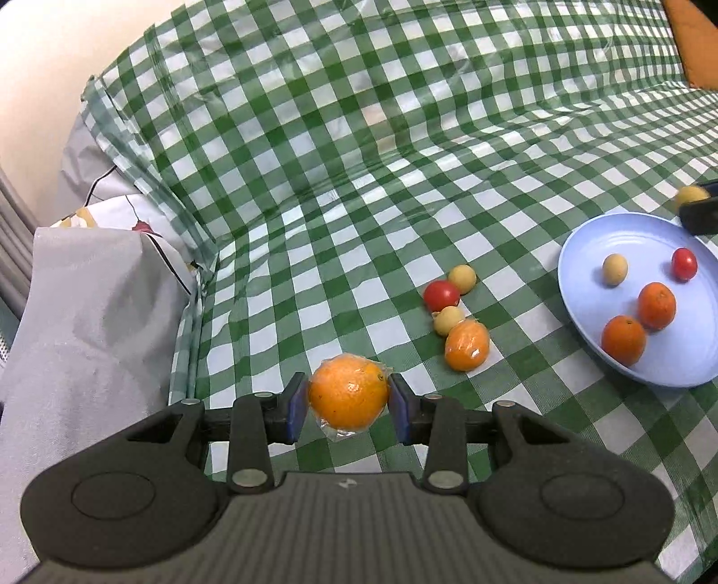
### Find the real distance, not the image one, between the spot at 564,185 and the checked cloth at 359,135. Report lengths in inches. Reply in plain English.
My estimate is 12.8 in.

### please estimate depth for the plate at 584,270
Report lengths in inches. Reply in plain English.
The camera is 10.2 in from the plate at 584,270.

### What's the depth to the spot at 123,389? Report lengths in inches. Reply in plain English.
9.7 in or so.

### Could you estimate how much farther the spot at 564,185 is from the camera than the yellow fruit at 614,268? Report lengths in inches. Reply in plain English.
Something like 4.7 in.

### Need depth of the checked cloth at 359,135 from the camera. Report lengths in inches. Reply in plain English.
The camera is 19.6 in from the checked cloth at 359,135.

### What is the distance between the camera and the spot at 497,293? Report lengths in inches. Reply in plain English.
I'd estimate 11.7 in.

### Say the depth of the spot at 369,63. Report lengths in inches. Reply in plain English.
I'd say 17.1 in.

